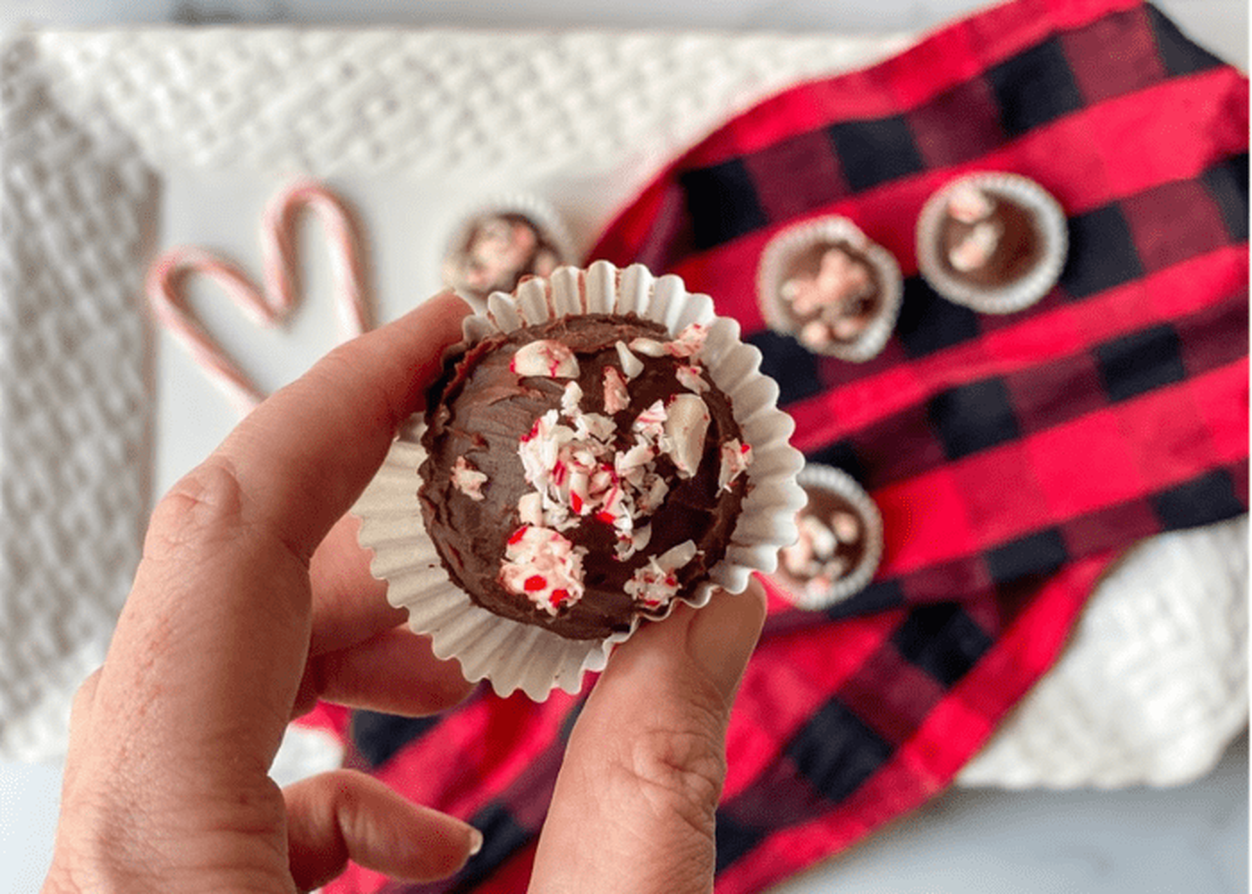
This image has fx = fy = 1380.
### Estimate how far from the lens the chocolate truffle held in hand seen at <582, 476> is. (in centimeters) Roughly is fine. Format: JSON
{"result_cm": 14}

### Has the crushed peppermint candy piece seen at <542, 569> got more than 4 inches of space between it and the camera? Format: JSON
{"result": true}

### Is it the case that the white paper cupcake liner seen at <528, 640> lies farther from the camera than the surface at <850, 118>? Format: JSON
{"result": false}

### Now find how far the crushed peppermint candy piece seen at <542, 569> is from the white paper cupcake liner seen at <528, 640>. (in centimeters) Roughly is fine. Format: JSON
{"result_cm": 2}

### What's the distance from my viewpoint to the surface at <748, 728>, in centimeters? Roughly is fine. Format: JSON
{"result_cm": 24}

